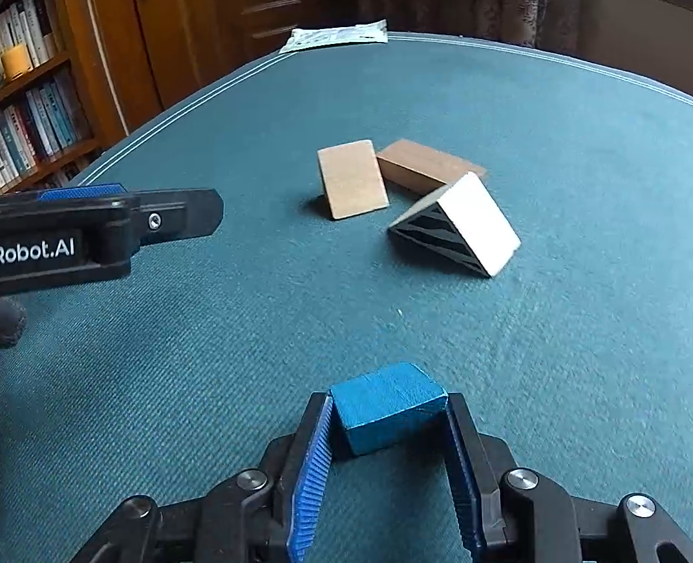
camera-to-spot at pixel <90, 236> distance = 8.3 centimeters
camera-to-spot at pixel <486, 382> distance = 13.1 centimeters
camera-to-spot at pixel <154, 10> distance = 81.8 centimeters
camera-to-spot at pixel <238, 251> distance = 19.9 centimeters
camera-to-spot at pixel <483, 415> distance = 12.3 centimeters
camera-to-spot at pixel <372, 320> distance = 15.7 centimeters
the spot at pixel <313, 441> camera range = 9.3 centimeters
